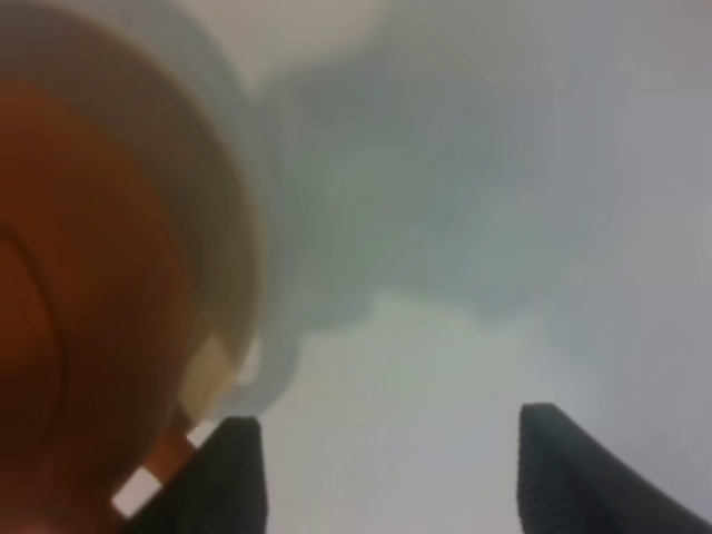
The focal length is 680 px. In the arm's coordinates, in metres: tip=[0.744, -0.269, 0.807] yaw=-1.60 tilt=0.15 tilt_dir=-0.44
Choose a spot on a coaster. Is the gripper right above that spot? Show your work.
Coaster: pixel (228, 244)
Spot straight below the gripper: (348, 334)
Offset right in the picture ≈ -0.029 m
Offset up in the picture ≈ 0.024 m
Picture right, in the arm's axes = (cos(yaw), sin(yaw)) = (cos(-1.60), sin(-1.60)) = (-0.029, -1.000)
Picture up, in the arm's axes = (-sin(yaw), cos(yaw)) = (1.000, -0.029)
Move = offset right * picture right + offset up * picture up = -0.029 * (-0.029, -1.000) + 0.024 * (1.000, -0.029) = (0.025, 0.028) m
Target = tip + move = (0.744, -0.269) + (0.025, 0.028) = (0.769, -0.241) m
Distance to move = sqrt(0.025^2 + 0.028^2) = 0.038 m
Lined up (within 0.02 m)? 0.038 >= 0.02, so no
